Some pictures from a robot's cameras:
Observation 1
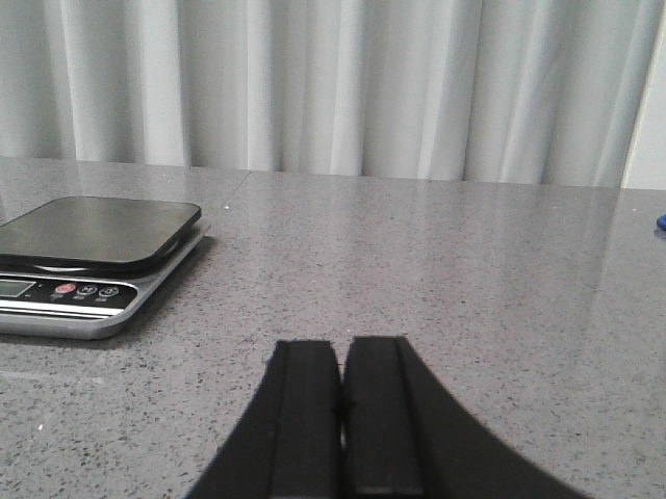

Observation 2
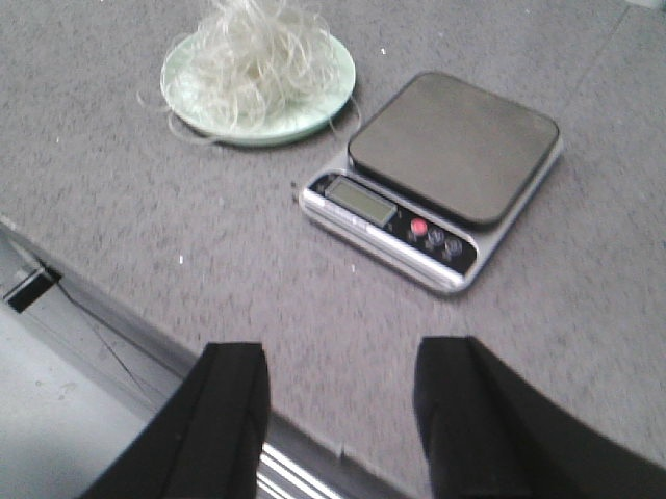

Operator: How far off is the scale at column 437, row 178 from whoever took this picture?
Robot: ~39.3 cm
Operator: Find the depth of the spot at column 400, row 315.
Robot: ~36.3 cm
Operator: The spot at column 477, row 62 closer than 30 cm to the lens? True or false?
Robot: false
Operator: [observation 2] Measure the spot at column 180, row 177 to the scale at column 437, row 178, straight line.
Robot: ~21.4 cm
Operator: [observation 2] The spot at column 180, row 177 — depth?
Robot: ~43.6 cm
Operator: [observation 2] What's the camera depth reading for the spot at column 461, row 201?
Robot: ~38.1 cm
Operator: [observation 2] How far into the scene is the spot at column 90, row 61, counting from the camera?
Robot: ~52.5 cm
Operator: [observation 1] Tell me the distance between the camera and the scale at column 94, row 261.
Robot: ~35.2 cm
